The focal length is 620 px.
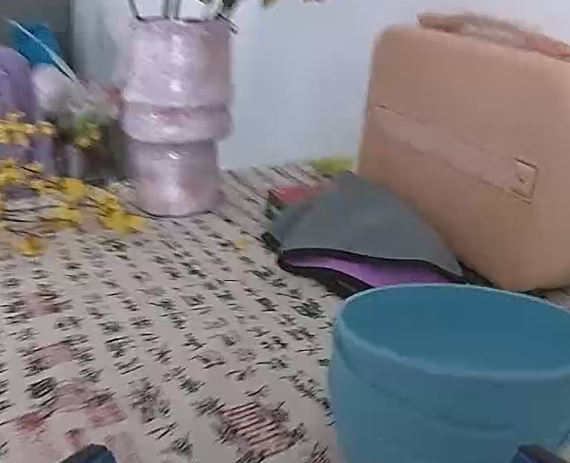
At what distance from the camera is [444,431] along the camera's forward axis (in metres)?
0.26

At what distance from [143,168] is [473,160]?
39.1 cm

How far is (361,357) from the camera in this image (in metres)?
0.28

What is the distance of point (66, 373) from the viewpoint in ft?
1.44

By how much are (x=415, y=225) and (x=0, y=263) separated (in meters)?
0.43

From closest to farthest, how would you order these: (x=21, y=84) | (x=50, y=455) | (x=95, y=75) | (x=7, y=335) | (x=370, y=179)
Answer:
(x=50, y=455) → (x=7, y=335) → (x=370, y=179) → (x=21, y=84) → (x=95, y=75)

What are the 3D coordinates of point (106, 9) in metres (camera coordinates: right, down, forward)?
(-0.723, -0.908, 2.341)

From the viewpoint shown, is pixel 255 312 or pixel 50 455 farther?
pixel 255 312

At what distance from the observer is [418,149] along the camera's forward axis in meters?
0.66

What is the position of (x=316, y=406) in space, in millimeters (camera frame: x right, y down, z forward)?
(21, 120, 418)

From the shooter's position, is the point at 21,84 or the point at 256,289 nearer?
the point at 256,289

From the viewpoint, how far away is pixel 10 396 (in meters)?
0.41

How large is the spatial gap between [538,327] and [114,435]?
27.9cm

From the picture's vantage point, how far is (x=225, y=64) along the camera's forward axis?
72.0 centimetres

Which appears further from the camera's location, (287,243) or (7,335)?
(287,243)

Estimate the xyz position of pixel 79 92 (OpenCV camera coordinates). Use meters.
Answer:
(-0.748, -0.516, 2.147)

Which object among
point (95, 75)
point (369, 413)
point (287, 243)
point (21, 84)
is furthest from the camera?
point (95, 75)

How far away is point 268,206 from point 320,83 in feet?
1.35

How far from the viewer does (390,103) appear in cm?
68.9

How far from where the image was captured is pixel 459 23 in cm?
63.3

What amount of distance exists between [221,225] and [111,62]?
5.958 ft

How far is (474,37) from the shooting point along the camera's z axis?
2.007 feet

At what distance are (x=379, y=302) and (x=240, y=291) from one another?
230 mm
